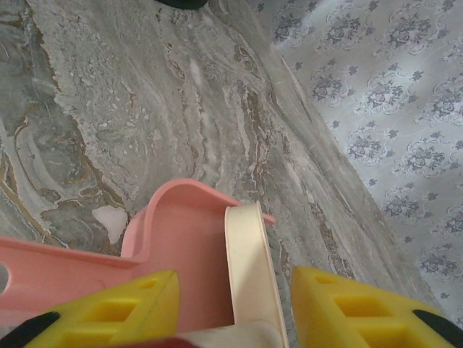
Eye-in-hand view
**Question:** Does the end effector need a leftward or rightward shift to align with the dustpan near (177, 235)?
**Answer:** left

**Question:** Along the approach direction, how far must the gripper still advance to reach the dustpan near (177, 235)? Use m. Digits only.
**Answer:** 0.080

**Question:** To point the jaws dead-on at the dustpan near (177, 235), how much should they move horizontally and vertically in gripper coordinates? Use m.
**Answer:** left: 0.036, down: 0.042

